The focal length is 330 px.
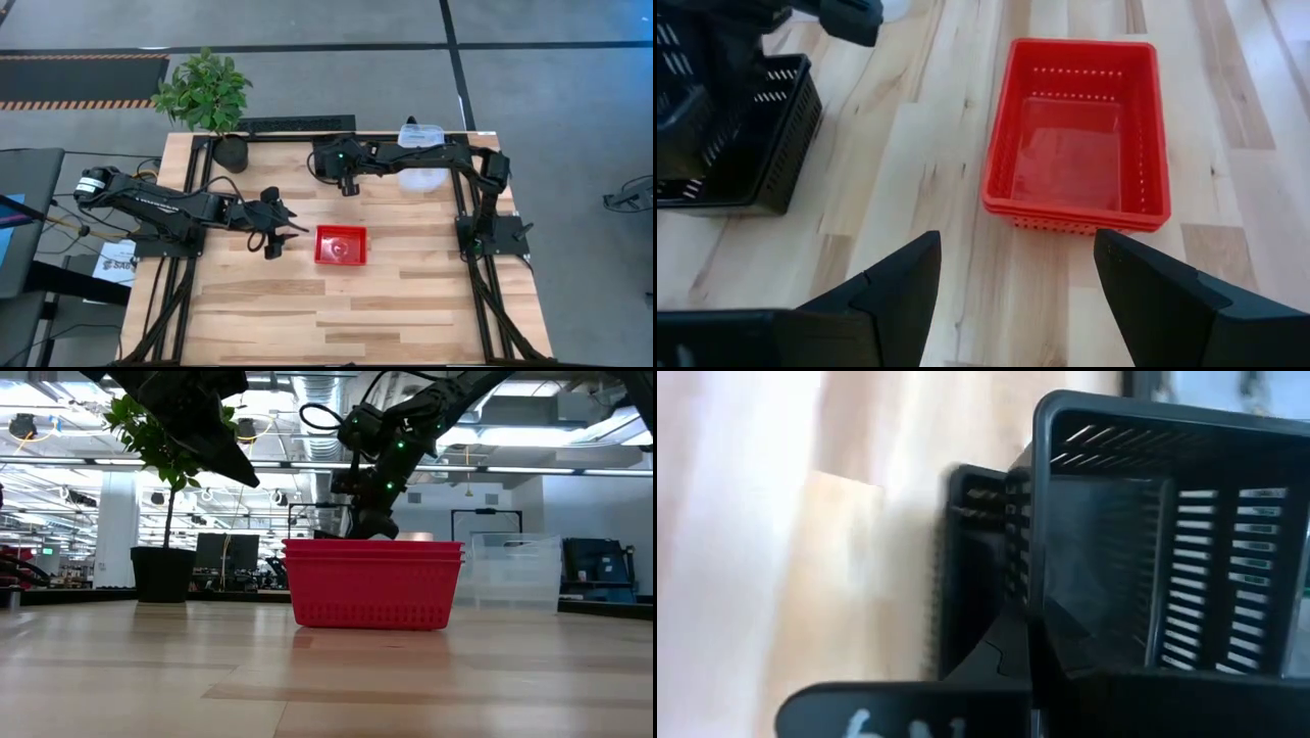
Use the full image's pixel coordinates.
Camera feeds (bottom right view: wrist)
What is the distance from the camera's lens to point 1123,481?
191mm

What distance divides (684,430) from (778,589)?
0.08 meters

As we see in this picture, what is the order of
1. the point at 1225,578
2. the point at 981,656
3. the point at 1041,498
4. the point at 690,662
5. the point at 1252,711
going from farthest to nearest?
1. the point at 1225,578
2. the point at 690,662
3. the point at 1041,498
4. the point at 981,656
5. the point at 1252,711

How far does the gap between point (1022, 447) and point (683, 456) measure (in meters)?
0.18

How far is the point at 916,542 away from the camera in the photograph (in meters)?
0.19

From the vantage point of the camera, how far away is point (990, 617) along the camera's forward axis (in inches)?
7.86

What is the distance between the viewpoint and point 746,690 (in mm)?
146

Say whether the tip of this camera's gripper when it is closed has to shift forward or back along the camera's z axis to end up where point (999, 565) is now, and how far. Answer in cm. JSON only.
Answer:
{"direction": "forward", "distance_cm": 9.3}

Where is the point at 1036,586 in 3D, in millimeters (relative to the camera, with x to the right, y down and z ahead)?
(14, 8, 93)

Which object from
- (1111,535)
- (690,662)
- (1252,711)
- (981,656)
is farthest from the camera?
(1111,535)

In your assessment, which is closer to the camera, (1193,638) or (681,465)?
(681,465)

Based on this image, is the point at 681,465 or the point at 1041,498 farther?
the point at 681,465

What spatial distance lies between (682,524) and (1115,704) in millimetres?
177

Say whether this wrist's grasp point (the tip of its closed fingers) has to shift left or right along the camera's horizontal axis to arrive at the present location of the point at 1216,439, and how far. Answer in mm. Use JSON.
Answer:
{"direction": "right", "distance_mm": 73}

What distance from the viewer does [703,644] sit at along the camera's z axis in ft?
0.46

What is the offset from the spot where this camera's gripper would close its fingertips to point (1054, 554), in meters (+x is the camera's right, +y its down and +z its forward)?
(0.028, -0.021, 0.077)

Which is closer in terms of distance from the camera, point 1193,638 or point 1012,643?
point 1012,643

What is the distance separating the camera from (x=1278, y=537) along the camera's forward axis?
5.55 inches

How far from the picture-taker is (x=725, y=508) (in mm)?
147

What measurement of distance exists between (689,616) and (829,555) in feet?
0.20

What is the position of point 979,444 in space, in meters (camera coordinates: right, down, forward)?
(-0.003, -0.074, 0.217)

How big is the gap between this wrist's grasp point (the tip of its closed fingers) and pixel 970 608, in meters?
0.09

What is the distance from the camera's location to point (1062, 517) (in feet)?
0.61

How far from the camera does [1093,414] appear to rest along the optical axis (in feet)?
0.33

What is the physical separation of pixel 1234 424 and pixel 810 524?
17.9 centimetres

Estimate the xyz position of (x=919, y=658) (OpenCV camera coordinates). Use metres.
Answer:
(-0.037, 0.056, 0.187)

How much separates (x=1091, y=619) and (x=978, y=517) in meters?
0.09
